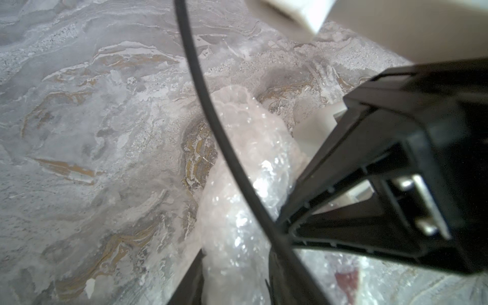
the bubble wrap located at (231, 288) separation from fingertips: 1.7 centimetres
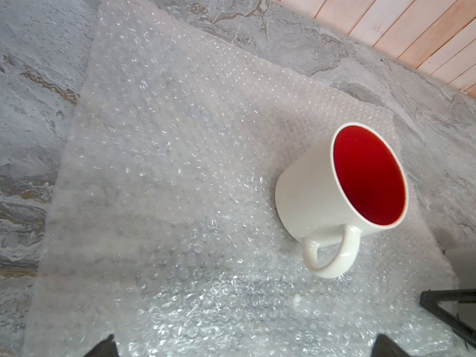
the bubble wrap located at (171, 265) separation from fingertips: 11.2 centimetres
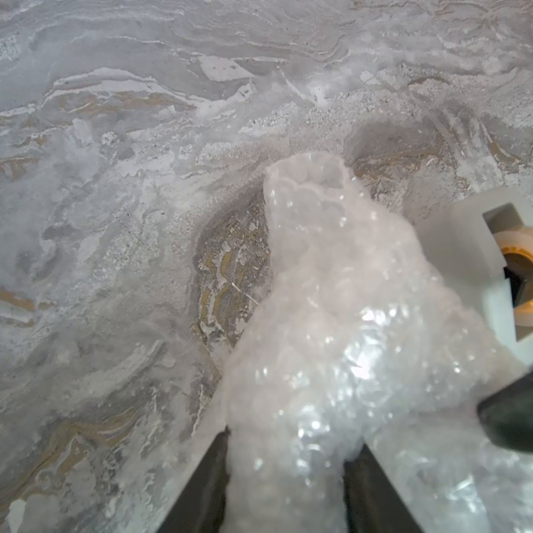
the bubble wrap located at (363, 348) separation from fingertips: 3.7 centimetres
